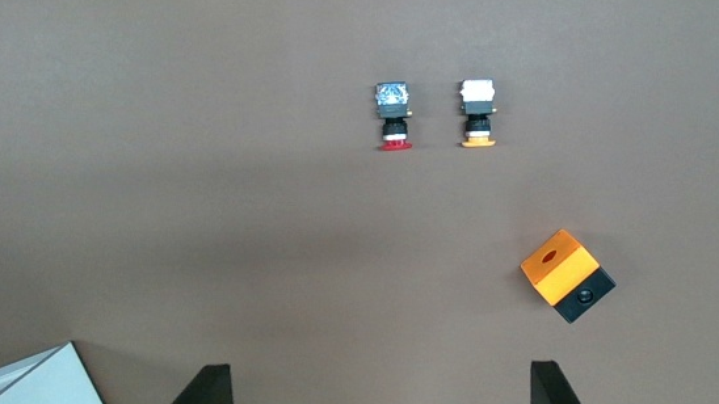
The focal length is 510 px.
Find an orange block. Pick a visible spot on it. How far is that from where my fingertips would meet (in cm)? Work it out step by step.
Where the fingertips would meet: pixel (381, 371), depth: about 16.4 cm
Orange block: pixel (562, 262), depth: about 56.9 cm
Ahead = object depth - fingertip depth = 56.9 - 16.4 = 40.5 cm
Right of the fingertips: about 17.6 cm
Down from the fingertips: about 2.6 cm
Total distance = sqrt(ahead^2 + right^2 + down^2) = sqrt(40.5^2 + 17.6^2 + 2.6^2) = 44.2 cm
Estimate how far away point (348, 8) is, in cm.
58.0
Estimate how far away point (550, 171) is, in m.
0.621
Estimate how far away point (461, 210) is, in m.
0.629
